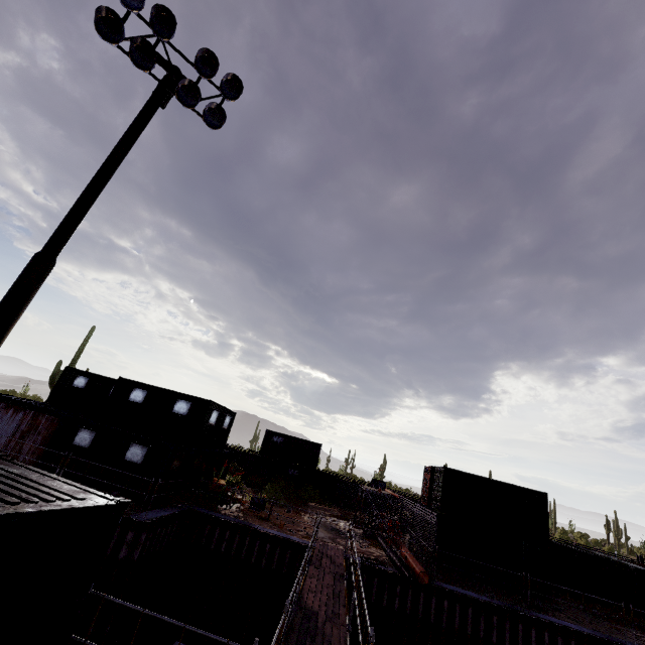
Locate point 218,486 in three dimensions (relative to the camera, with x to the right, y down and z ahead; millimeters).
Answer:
(-5706, 8958, 17641)

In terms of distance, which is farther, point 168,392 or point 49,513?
point 168,392

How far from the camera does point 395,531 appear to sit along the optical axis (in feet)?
68.3

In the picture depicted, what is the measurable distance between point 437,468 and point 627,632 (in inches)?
408

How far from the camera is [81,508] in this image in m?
3.54

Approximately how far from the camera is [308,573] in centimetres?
1123

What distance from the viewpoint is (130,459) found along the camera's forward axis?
15.3m

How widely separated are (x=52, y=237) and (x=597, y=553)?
3217cm

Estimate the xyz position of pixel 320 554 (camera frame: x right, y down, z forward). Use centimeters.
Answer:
(-7, 1000, 1388)

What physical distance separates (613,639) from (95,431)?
80.7ft

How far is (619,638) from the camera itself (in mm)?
13828

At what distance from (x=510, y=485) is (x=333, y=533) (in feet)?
36.7

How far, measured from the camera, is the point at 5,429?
16094mm

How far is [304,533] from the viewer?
16797mm

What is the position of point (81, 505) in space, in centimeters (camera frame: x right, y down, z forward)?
(-268, 203, 357)

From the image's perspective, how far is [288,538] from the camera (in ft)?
50.1

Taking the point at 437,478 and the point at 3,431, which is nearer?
the point at 3,431

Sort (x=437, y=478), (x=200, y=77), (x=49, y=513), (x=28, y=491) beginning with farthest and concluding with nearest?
(x=437, y=478)
(x=200, y=77)
(x=28, y=491)
(x=49, y=513)

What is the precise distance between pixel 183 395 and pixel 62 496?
1622 centimetres

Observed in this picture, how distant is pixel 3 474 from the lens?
12.8ft

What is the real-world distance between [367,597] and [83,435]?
15.2m

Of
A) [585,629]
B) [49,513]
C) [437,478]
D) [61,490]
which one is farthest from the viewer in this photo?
[437,478]
